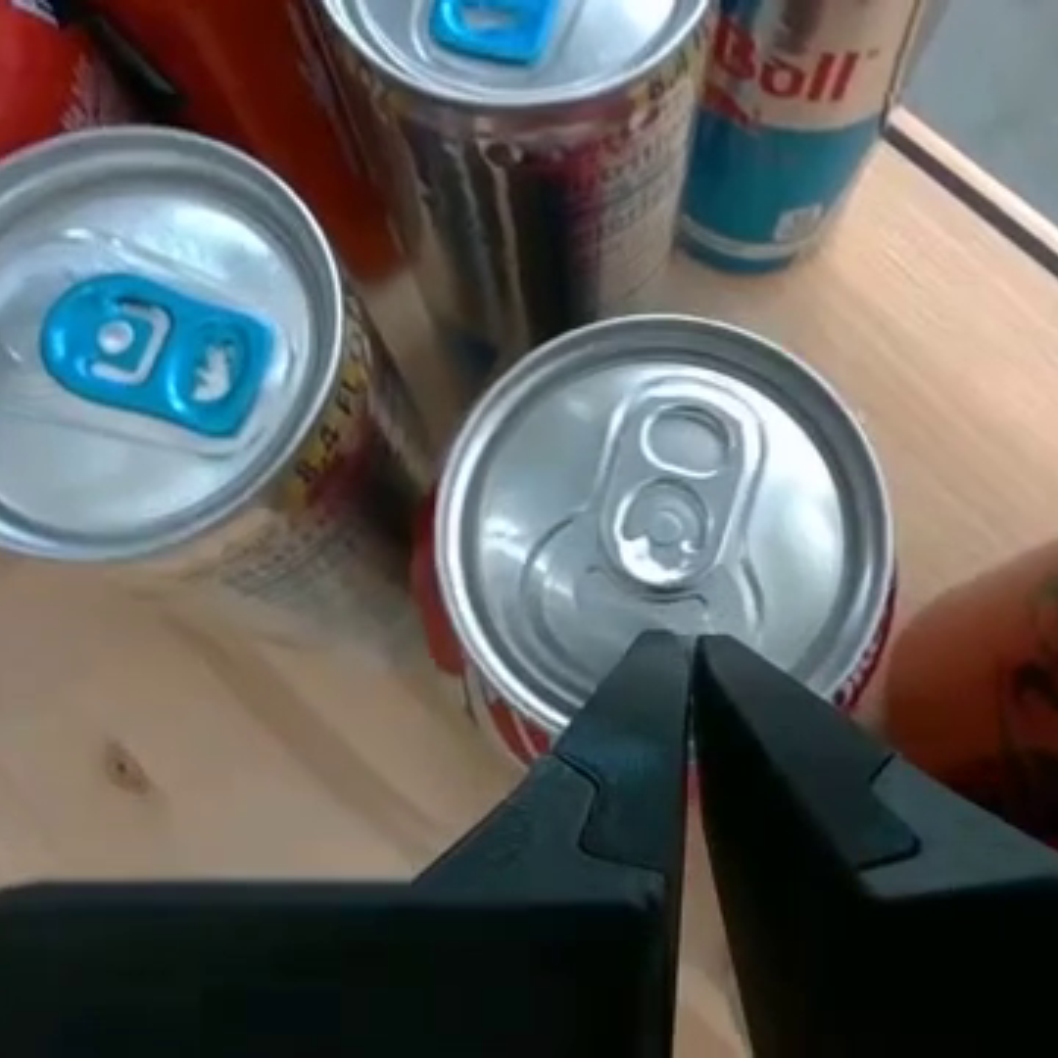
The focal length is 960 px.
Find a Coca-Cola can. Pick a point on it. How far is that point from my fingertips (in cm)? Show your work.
Where the fingertips would meet: at (710, 682), depth ~ 10.9 cm
Coca-Cola can: at (659, 480), depth ~ 11.5 cm
Ahead = object depth - fingertip depth = 11.5 - 10.9 = 0.6 cm
Right of the fingertips ~ -0.6 cm
Down from the fingertips ~ -2.3 cm
Distance = sqrt(ahead**2 + right**2 + down**2) = sqrt(0.6**2 + (-0.6)**2 + (-2.3)**2) = 2.5 cm
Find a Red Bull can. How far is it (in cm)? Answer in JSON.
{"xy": [815, 57], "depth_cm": 17.3}
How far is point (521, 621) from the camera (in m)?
0.111
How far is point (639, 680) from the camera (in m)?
0.090
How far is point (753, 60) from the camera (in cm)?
17.8
